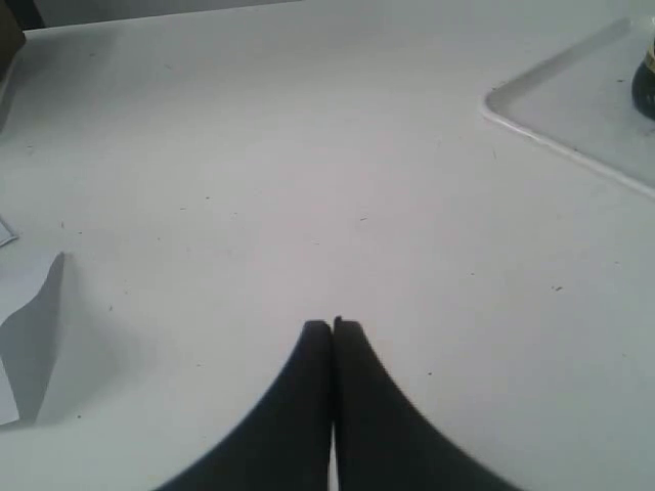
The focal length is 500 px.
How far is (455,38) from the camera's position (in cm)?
53.8

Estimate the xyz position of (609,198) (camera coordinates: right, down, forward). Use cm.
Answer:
(18.8, -1.6, 33.8)

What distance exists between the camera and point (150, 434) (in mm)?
242

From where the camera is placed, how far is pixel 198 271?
0.317m

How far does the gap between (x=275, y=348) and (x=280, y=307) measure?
0.027 m

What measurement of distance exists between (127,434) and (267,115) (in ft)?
0.958

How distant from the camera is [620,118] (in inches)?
15.97

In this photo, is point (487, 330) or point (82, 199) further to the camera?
point (82, 199)

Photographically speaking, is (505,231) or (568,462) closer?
(568,462)

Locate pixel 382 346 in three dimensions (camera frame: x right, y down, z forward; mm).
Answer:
(30, 65, 267)

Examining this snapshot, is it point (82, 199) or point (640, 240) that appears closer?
point (640, 240)

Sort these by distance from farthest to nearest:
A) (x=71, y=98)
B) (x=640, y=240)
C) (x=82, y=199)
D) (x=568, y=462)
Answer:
(x=71, y=98), (x=82, y=199), (x=640, y=240), (x=568, y=462)

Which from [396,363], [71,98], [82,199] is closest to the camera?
[396,363]

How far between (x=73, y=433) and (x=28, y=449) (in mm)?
21

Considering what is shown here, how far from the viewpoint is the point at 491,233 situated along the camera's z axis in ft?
1.056

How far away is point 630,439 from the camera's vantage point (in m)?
0.223

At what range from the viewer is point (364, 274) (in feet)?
0.999

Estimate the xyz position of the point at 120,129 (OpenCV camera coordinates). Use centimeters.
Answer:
(-18.3, -8.3, 45.3)

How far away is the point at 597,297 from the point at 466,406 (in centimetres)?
10.3

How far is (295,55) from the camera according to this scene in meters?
0.540

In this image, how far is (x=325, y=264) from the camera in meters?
0.313

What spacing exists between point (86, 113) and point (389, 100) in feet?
0.933

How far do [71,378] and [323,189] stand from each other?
7.77 inches
